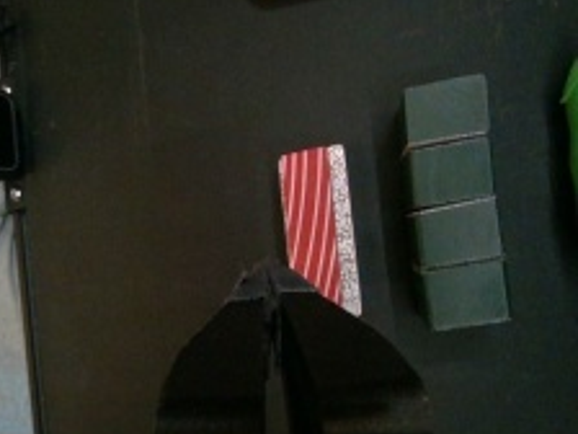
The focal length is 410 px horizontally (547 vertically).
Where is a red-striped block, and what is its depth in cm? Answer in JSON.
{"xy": [316, 182], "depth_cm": 21.8}
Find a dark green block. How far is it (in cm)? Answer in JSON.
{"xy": [455, 171], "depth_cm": 18.9}
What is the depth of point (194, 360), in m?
0.085
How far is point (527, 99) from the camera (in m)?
0.213
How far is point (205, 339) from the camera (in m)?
0.093
